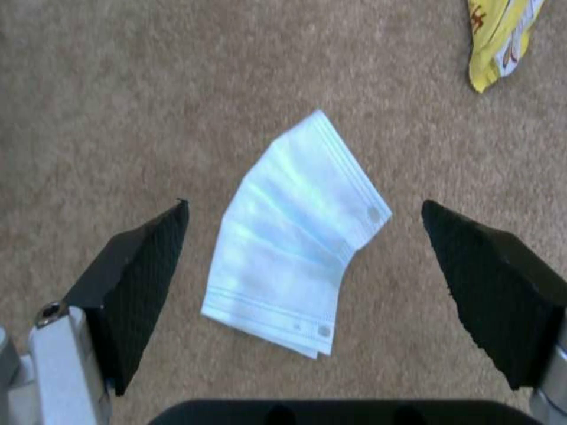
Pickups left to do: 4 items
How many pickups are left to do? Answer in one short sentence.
There are 4 items left to pick up.
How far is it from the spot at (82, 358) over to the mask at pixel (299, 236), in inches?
~5.7 inches
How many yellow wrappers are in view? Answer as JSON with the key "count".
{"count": 1}
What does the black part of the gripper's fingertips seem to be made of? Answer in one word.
Rubber
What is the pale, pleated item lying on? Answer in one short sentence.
It is lying on a brown carpet-like surface.
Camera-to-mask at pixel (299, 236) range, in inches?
~7.7 inches
